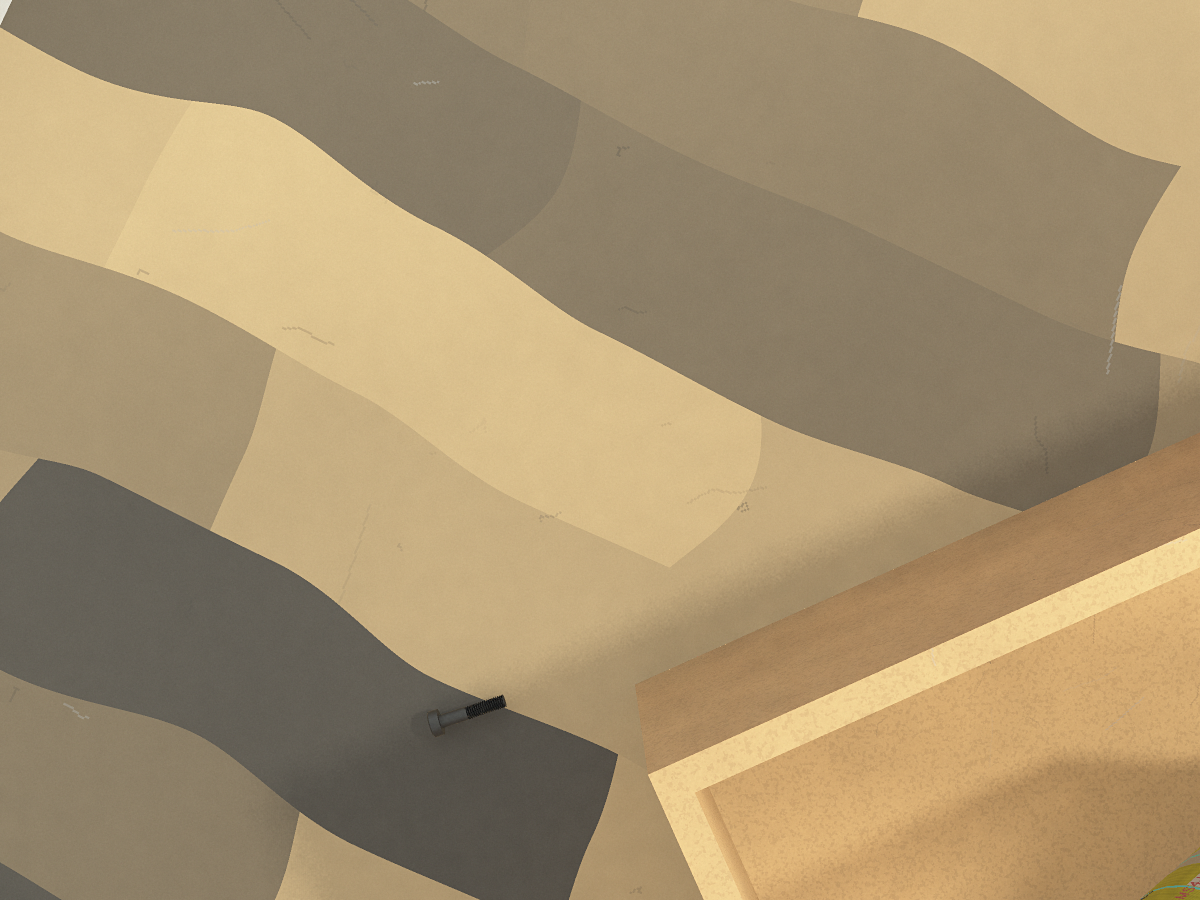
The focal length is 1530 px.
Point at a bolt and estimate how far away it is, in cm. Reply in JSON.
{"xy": [462, 714], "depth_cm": 43.5}
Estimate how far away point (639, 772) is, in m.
0.441
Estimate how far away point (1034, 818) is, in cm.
43.8
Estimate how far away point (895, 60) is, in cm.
44.0
